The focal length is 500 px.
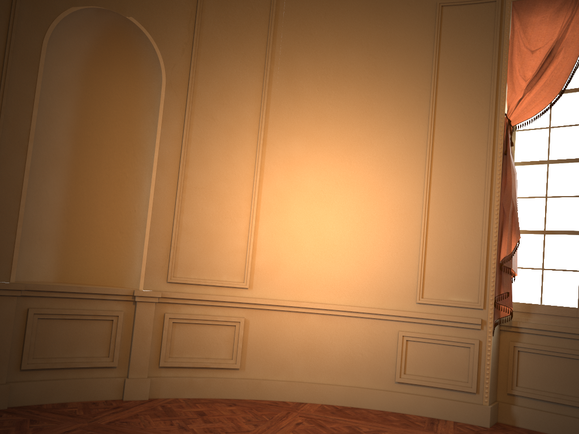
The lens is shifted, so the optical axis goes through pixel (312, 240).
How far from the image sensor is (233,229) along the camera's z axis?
4494mm

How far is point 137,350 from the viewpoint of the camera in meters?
4.10

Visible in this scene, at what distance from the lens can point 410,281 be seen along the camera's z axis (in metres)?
4.51

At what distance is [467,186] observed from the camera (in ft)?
14.6

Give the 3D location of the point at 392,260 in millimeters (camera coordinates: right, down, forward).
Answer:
(723, 188, 4560)

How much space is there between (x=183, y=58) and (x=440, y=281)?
9.84 feet

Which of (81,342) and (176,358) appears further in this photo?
(176,358)

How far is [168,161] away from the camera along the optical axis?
4.31 metres

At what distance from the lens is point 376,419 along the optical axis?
411 cm

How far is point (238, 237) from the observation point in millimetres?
4502

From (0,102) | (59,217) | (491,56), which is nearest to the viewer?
(0,102)

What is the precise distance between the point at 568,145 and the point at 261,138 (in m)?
2.69

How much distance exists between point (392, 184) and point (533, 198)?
124cm

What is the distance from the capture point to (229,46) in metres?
4.57

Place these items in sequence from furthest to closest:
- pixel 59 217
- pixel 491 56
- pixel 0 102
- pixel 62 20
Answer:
1. pixel 491 56
2. pixel 59 217
3. pixel 62 20
4. pixel 0 102

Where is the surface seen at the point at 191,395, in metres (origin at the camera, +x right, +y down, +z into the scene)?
(-1.03, 1.32, 4.28)

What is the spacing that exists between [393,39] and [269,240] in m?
2.24

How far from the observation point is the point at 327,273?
4.59 m

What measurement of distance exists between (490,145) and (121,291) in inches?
133

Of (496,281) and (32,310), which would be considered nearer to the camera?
(32,310)

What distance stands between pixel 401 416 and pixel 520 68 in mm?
3195

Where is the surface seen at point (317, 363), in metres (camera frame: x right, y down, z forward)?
(0.04, 1.12, 4.53)
